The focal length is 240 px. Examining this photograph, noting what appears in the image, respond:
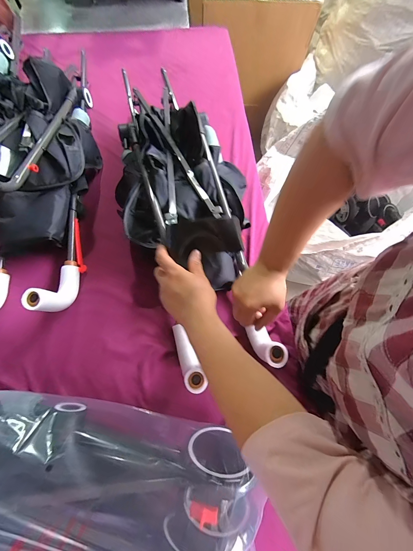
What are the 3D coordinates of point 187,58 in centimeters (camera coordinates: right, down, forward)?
(-11.1, -124.6, 136.5)

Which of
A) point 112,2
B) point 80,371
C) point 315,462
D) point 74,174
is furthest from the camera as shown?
point 112,2

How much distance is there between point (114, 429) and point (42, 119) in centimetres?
77.9

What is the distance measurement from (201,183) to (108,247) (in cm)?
35.2

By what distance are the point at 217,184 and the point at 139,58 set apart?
49.62 inches

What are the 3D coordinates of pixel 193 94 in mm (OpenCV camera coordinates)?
(-63, -856, 1130)

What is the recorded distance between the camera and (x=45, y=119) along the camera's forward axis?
65.1 cm

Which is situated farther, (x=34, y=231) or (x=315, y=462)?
(x=34, y=231)

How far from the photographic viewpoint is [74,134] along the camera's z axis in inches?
26.71

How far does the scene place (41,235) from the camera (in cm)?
60.9

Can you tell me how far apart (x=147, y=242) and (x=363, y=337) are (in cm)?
50.2

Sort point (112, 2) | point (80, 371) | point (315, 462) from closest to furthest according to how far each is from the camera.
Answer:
point (315, 462)
point (80, 371)
point (112, 2)

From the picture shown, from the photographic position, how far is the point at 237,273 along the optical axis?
62.2 cm

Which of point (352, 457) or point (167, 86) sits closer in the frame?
point (352, 457)

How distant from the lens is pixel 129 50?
4.483ft

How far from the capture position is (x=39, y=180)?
0.637m

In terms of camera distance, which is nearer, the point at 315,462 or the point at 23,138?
the point at 315,462

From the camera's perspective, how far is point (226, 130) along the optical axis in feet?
3.300

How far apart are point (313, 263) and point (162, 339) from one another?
2.656 ft

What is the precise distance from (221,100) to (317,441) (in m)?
1.319

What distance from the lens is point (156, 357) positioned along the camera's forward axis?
22.93 inches

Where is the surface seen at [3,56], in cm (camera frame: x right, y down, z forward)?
(-77.9, -84.0, 91.5)

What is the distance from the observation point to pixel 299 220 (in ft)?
1.131
